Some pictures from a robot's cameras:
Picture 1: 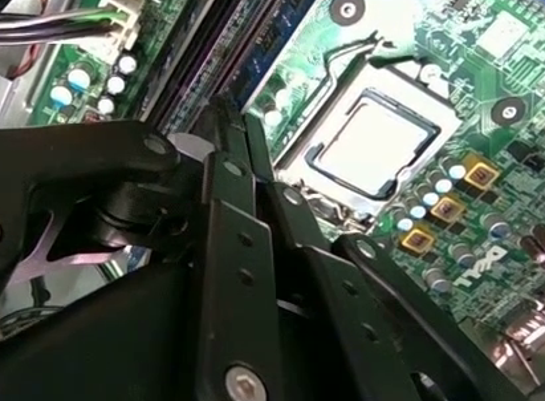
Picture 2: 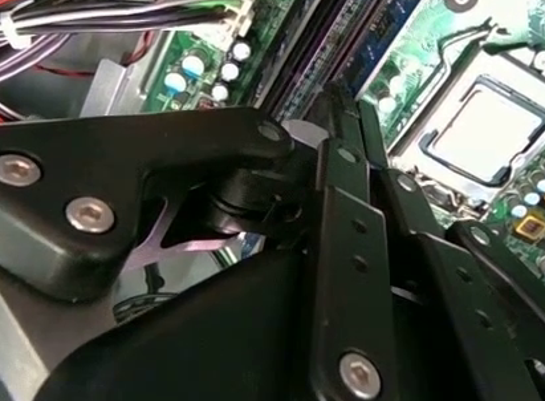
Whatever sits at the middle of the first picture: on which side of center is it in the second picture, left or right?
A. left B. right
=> B
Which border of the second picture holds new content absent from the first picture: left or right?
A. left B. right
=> A
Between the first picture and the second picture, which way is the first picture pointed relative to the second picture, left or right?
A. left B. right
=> B
